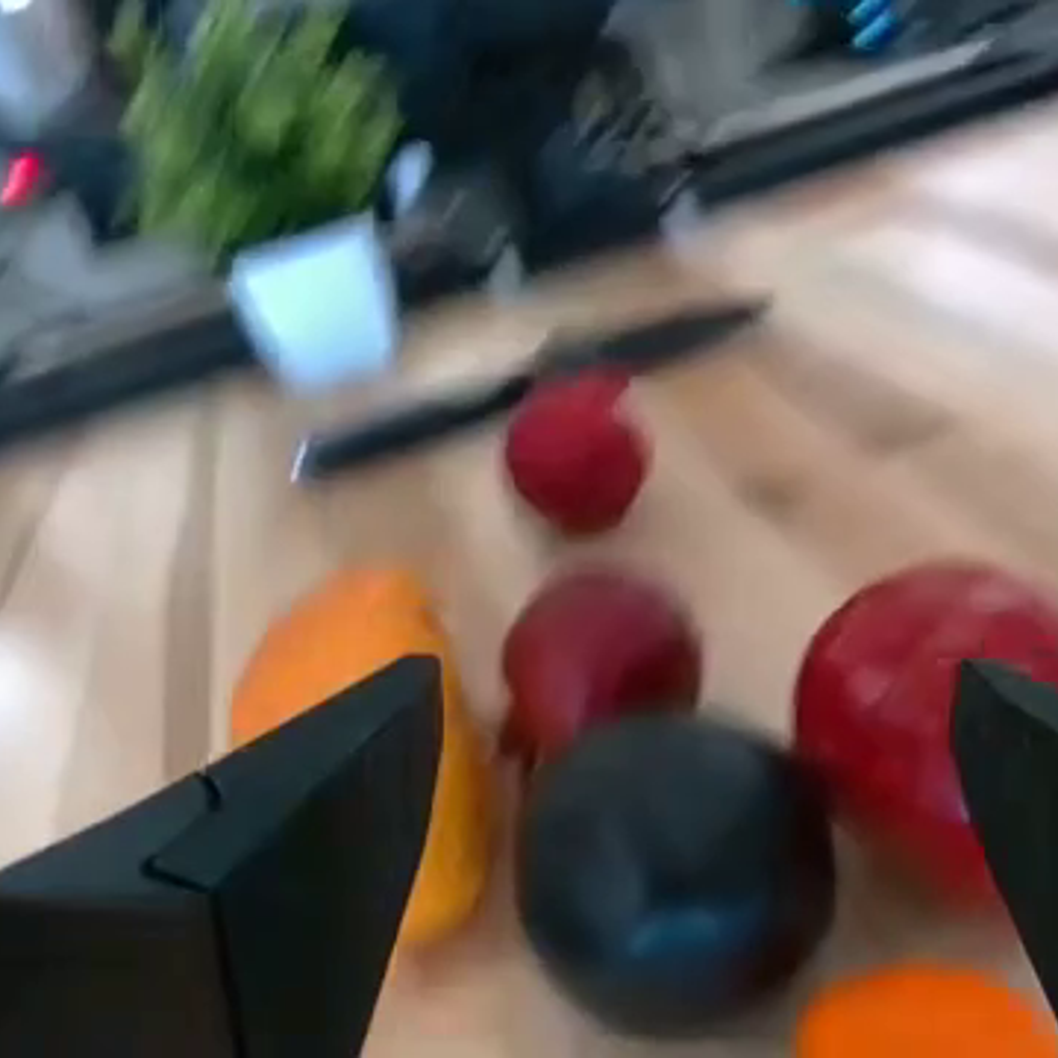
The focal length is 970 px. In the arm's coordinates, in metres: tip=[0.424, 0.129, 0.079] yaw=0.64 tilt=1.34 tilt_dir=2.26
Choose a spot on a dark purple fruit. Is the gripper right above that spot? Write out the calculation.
Dark purple fruit: pixel (677, 868)
Spot straight below the gripper: (786, 1013)
Offset right in the picture ≈ -0.013 m
Offset up in the picture ≈ 0.017 m
Picture right, in the arm's axes = (cos(yaw), sin(yaw)) = (cos(0.64), sin(0.64)) = (0.802, 0.597)
Picture up, in the arm's axes = (-sin(yaw), cos(yaw)) = (-0.597, 0.802)
Move = offset right * picture right + offset up * picture up = -0.013 * (0.802, 0.597) + 0.017 * (-0.597, 0.802) = (-0.021, 0.006) m
Target = tip + move = (0.424, 0.129) + (-0.021, 0.006) = (0.403, 0.135) m
Length of the move = sqrt((-0.021)^2 + 0.006^2) = 0.022 m
Lined up (within 0.02 m)? 0.022 >= 0.02, so no
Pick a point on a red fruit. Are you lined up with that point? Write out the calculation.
Red fruit: pixel (603, 642)
Spot straight below the gripper: (786, 1013)
Offset right in the picture ≈ -0.027 m
Offset up in the picture ≈ 0.083 m
Picture right, in the arm's axes = (cos(yaw), sin(yaw)) = (cos(0.64), sin(0.64)) = (0.802, 0.597)
Picture up, in the arm's axes = (-sin(yaw), cos(yaw)) = (-0.597, 0.802)
Move = offset right * picture right + offset up * picture up = -0.027 * (0.802, 0.597) + 0.083 * (-0.597, 0.802) = (-0.071, 0.050) m
Target = tip + move = (0.424, 0.129) + (-0.071, 0.050) = (0.353, 0.179) m
Length of the move = sqrt((-0.071)^2 + 0.050^2) = 0.087 m
Lined up (within 0.02 m)? 0.087 >= 0.02, so no
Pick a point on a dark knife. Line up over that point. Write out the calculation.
Dark knife: pixel (645, 348)
Spot straight below the gripper: (786, 1013)
Offset right in the picture ≈ -0.016 m
Offset up in the picture ≈ 0.298 m
Picture right, in the arm's axes = (cos(yaw), sin(yaw)) = (cos(0.64), sin(0.64)) = (0.802, 0.597)
Picture up, in the arm's axes = (-sin(yaw), cos(yaw)) = (-0.597, 0.802)
Move = offset right * picture right + offset up * picture up = -0.016 * (0.802, 0.597) + 0.298 * (-0.597, 0.802) = (-0.191, 0.229) m
Target = tip + move = (0.424, 0.129) + (-0.191, 0.229) = (0.233, 0.358) m
Length of the move = sqrt((-0.191)^2 + 0.229^2) = 0.298 m
Lined up before moving (within 0.02 m)? 0.298 >= 0.02, so no
